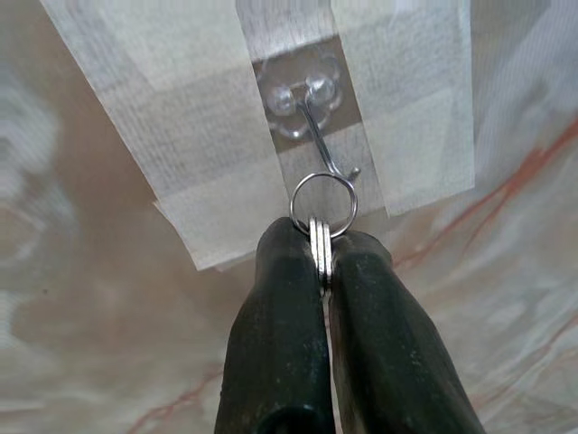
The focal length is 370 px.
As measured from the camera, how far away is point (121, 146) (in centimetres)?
8.8

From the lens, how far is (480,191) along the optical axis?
0.448 feet

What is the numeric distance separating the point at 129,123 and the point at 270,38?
0.039 meters

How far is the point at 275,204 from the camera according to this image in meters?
0.111

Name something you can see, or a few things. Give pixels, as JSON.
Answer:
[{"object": "thin wire hook", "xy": [318, 136]}]

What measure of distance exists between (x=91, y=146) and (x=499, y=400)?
1.298 feet

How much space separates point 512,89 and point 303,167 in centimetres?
7.0

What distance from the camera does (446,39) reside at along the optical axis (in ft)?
0.311

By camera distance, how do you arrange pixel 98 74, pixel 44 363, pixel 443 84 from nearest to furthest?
pixel 98 74
pixel 443 84
pixel 44 363

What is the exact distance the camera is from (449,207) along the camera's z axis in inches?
5.38

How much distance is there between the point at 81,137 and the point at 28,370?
0.094 m

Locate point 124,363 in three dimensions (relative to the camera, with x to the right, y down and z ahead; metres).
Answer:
(-0.064, 0.057, 0.138)

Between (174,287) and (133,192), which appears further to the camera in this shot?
(174,287)

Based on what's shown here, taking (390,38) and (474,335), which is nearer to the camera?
(390,38)

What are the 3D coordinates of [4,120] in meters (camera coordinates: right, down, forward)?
(-0.062, -0.020, 0.078)

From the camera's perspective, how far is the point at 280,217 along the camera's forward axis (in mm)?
114

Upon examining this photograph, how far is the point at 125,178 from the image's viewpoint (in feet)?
0.307

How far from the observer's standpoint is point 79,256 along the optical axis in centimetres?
10.4
